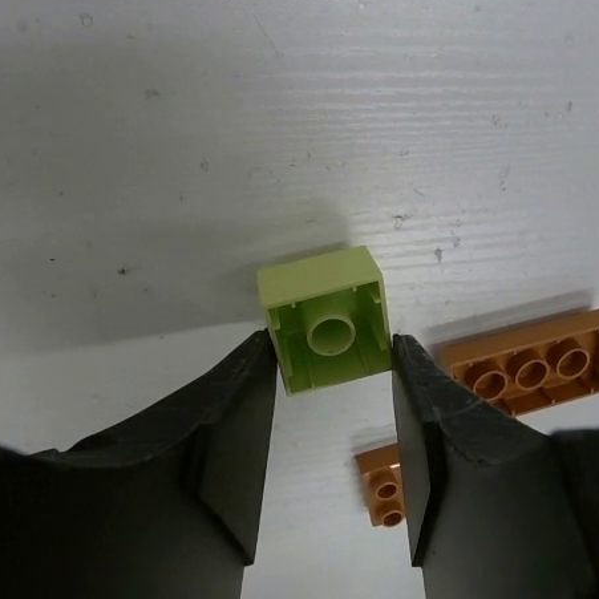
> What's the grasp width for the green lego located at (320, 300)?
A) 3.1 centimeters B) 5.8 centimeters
A
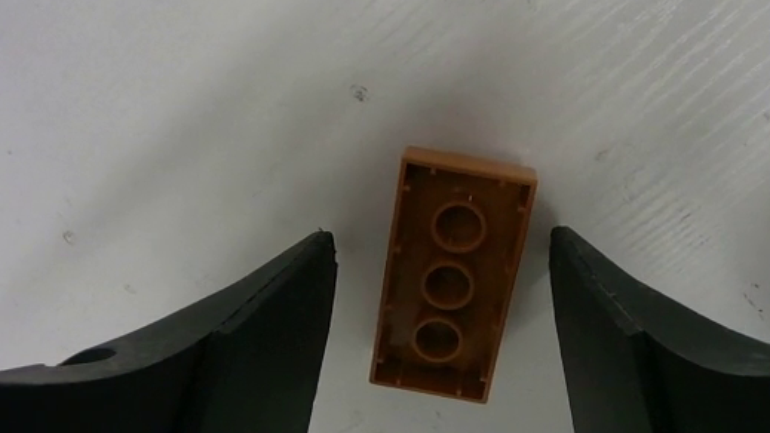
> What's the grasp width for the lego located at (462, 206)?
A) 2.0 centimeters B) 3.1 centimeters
B
